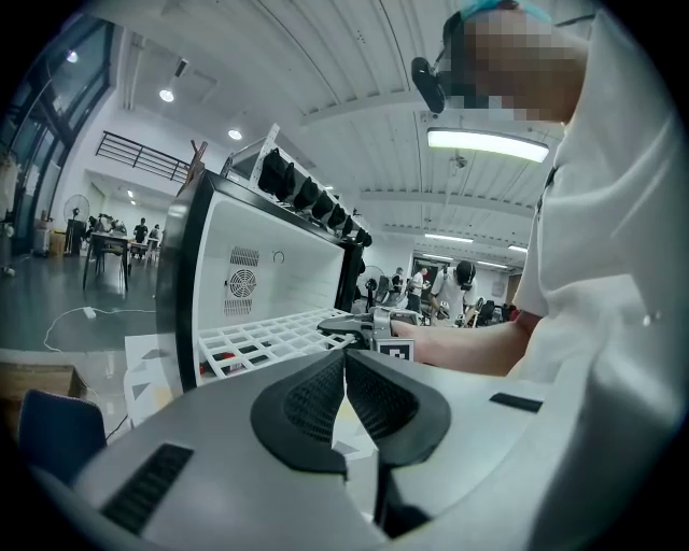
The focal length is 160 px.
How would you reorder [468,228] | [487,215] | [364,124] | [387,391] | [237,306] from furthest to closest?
[468,228]
[487,215]
[364,124]
[237,306]
[387,391]

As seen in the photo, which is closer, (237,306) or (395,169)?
(237,306)

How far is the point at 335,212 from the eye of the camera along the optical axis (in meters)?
1.505

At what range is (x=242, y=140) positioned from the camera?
1.960 m

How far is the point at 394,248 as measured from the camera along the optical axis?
4.602 m

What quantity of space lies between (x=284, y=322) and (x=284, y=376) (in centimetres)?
24.7

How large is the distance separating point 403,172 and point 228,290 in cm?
281.0

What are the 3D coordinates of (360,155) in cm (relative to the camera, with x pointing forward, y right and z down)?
(206.6, 24.0, -174.4)

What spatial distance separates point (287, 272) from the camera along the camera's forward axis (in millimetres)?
544

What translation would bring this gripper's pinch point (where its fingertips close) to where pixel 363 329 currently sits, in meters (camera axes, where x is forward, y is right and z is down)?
(0.168, 0.027, 0.045)

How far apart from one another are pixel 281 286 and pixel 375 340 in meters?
0.414

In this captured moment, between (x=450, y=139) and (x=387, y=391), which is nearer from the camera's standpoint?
(x=387, y=391)

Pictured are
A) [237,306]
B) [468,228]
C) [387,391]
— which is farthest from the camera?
[468,228]

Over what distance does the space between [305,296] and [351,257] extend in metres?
0.196

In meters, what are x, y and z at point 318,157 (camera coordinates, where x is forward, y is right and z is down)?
(2.031, -0.367, -1.681)

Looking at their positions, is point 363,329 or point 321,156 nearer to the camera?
point 363,329

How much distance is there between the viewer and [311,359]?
92 mm

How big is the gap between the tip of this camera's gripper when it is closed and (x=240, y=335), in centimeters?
20.3

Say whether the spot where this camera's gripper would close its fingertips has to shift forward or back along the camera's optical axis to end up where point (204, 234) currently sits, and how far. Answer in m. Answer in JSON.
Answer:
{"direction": "forward", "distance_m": 0.046}

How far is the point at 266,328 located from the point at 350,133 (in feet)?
7.675

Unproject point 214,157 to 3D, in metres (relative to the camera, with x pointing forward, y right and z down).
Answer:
(2.236, -2.481, -2.257)

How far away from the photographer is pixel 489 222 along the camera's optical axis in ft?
9.281

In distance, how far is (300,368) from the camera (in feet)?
0.268

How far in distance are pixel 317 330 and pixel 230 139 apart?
336.2 cm

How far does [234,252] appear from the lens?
0.373 m

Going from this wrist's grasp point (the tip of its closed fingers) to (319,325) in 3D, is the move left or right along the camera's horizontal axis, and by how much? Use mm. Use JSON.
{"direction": "left", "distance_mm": 55}

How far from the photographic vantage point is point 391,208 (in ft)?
11.549
